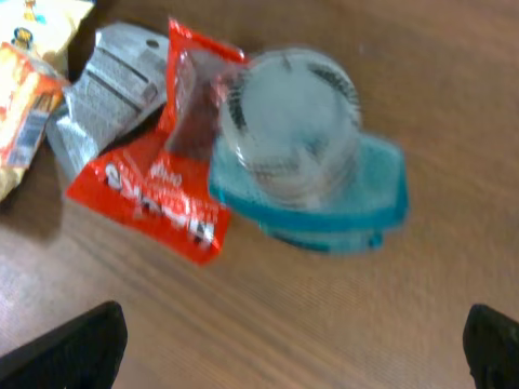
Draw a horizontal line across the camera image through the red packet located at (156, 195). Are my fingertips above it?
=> No.
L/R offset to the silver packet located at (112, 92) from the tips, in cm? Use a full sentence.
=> The left/right gap between the gripper fingers and the silver packet located at (112, 92) measures 13.4 centimeters to the left.
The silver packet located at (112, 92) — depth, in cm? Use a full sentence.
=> The silver packet located at (112, 92) lies at roughly 25.7 centimeters from the camera.
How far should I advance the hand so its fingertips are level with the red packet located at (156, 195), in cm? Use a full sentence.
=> Only counting the approach direction, the red packet located at (156, 195) is forward of the fingertip plane by 12.7 centimeters.
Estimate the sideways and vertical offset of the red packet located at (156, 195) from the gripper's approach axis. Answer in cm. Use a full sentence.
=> Aligning the claw with the red packet located at (156, 195) in the gripper's own frame takes 8.6 centimeters to the left and 2.1 centimeters down.
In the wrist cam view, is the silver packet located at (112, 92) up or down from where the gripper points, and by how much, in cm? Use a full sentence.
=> Relative to where the jaws point in the wrist view, the silver packet located at (112, 92) is 3.2 centimeters up.
